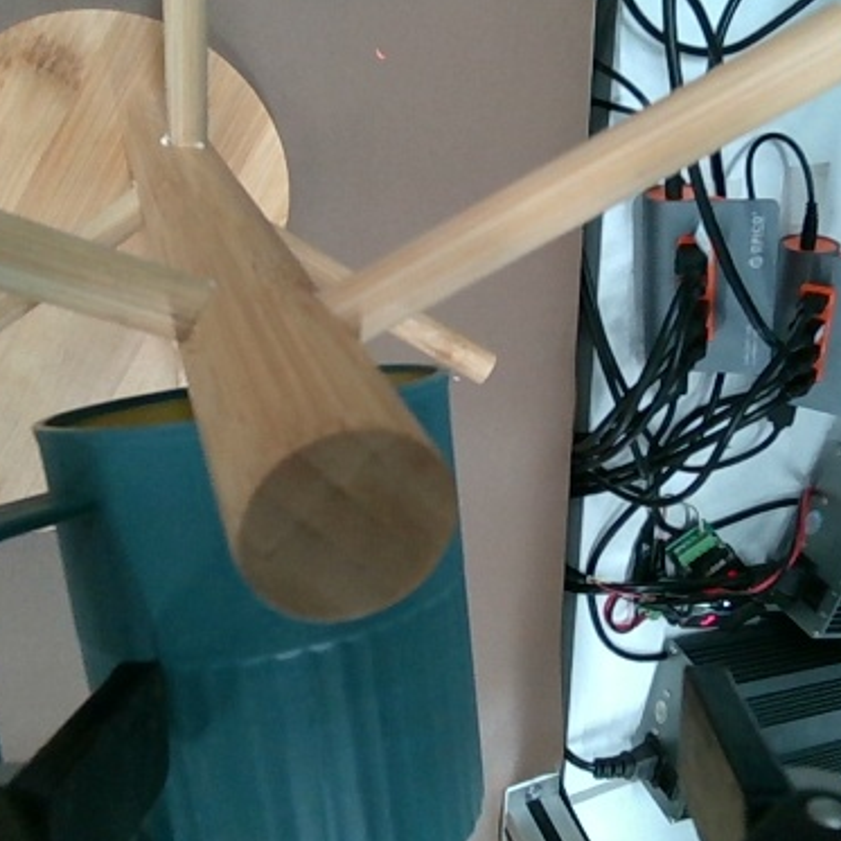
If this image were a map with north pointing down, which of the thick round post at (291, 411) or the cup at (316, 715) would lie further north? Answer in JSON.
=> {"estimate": "the cup"}
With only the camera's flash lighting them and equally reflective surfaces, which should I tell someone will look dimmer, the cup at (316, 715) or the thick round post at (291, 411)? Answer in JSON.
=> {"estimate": "the cup"}
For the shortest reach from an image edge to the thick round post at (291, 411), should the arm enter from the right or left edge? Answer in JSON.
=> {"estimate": "left"}
